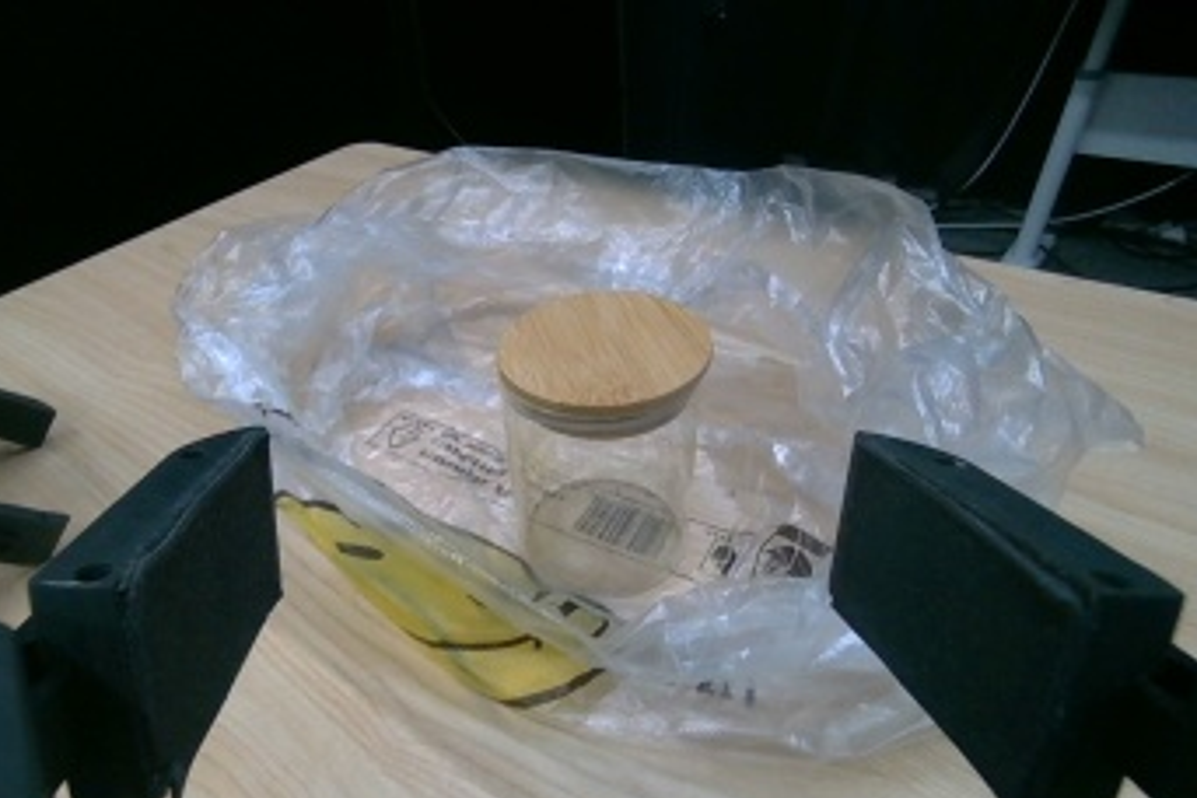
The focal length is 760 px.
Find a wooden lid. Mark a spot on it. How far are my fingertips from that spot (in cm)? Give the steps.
Where the fingertips would meet: at (548, 464), depth ≈ 11.2 cm
Wooden lid: at (603, 358), depth ≈ 23.4 cm
Forward = object depth - fingertip depth = 23.4 - 11.2 = 12.2 cm
Right of the fingertips ≈ 2.6 cm
Down from the fingertips ≈ -2.5 cm
Total distance = sqrt(forward^2 + right^2 + down^2) = sqrt(12.2^2 + 2.6^2 + (-2.5)^2) = 12.7 cm
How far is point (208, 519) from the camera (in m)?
0.078
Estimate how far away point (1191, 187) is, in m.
1.597
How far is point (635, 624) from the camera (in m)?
0.200
